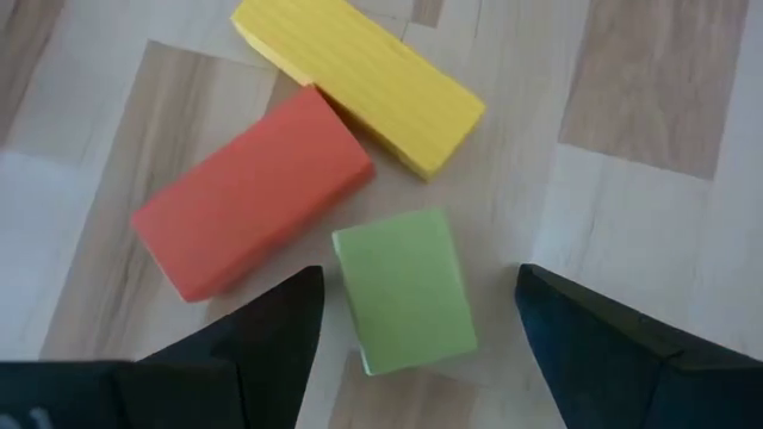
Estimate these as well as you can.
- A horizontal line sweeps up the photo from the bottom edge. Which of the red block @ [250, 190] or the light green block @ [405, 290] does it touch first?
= the light green block
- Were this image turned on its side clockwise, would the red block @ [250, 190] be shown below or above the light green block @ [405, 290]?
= above
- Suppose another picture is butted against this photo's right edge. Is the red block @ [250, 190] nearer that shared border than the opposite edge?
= no
